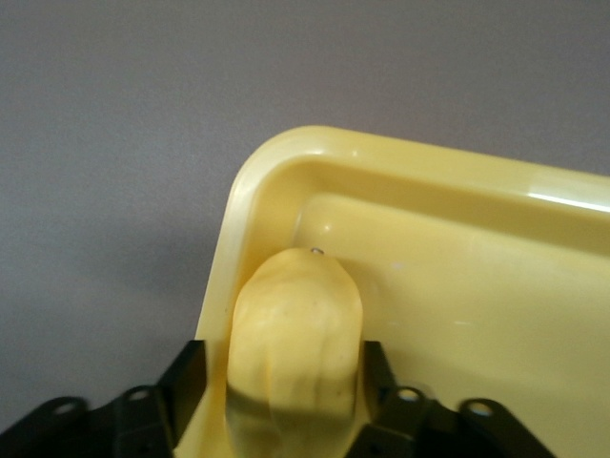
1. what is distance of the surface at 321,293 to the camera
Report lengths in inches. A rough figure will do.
6 in
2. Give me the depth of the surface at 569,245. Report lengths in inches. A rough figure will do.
6 in
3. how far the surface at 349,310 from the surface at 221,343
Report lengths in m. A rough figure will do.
0.07 m
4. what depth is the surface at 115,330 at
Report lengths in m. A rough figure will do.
0.21 m
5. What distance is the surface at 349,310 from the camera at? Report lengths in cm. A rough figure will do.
14 cm
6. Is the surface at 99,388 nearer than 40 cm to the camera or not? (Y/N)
Y
